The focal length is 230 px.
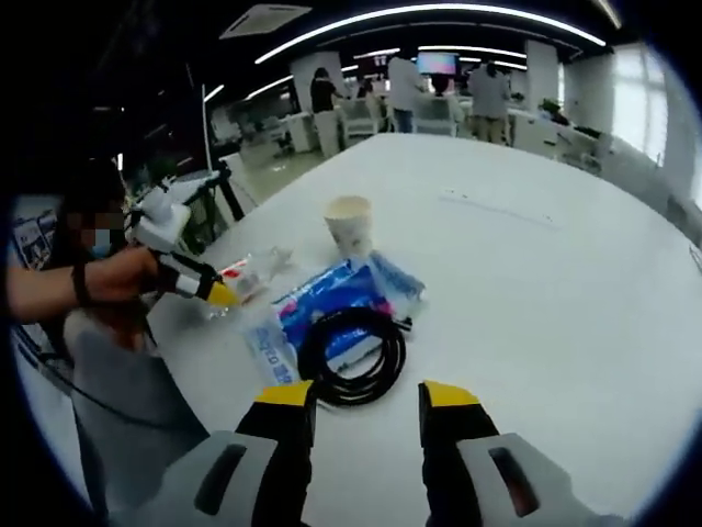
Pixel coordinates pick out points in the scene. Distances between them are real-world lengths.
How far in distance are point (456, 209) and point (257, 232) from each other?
0.437m

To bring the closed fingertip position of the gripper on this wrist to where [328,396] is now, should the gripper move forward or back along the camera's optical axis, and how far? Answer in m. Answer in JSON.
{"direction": "forward", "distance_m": 0.080}

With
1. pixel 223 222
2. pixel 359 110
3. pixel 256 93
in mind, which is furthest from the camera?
pixel 256 93

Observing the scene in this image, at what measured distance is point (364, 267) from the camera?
274mm

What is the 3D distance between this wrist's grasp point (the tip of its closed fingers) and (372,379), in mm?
100

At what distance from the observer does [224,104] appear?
326.7cm

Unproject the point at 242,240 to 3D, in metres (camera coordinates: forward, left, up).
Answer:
(0.476, 0.272, 0.075)

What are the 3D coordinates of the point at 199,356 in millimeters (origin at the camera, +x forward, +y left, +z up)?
(276, 251, -127)

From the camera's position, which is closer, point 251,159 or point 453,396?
point 453,396

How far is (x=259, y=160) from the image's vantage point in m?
3.875

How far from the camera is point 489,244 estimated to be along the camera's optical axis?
34.3 cm

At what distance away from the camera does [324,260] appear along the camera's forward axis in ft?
1.236

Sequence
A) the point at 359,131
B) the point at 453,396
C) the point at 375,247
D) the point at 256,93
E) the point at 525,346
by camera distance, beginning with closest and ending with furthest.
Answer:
the point at 453,396 → the point at 525,346 → the point at 375,247 → the point at 359,131 → the point at 256,93

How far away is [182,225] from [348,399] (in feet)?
0.972

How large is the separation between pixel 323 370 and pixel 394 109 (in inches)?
120.27

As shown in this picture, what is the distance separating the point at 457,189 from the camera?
0.486 meters

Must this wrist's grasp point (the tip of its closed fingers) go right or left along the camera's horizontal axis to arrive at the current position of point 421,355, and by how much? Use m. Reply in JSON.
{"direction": "right", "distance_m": 0.054}

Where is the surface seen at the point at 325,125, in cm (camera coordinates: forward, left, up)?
(295.7, 56.1, 223.1)

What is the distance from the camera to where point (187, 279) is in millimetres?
239

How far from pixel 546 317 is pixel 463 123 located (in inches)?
111.33

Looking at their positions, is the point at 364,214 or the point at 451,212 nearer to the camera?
the point at 364,214

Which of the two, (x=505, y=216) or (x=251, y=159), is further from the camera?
(x=251, y=159)

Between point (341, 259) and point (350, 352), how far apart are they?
0.552ft

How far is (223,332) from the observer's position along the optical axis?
11.92 inches

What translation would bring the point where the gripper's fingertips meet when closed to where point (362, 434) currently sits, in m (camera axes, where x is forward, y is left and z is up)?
(0.061, 0.011, -0.102)

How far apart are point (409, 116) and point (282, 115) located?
3111 millimetres

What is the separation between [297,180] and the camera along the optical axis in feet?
2.222
